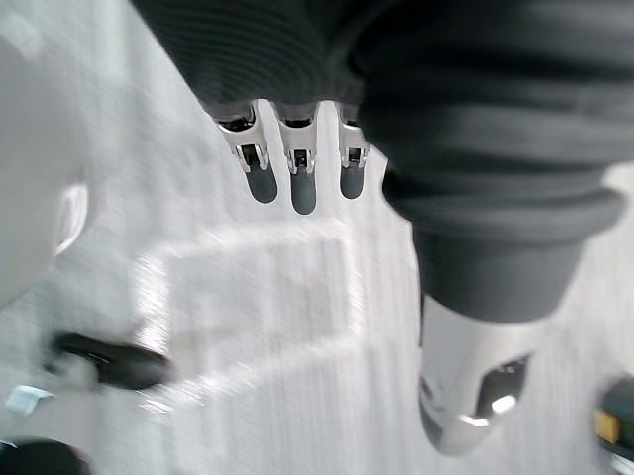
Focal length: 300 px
Work out whether the spot at pixel (247, 211) or the spot at pixel (455, 130) is the more distant one. The spot at pixel (247, 211), by depth.
Give the 3D distance separating the spot at pixel (247, 211) and the spot at pixel (455, 130). approx 21.9 inches
How far back from the lens is the spot at pixel (248, 229)? The spot at pixel (248, 229) sits about 22.8 inches away.
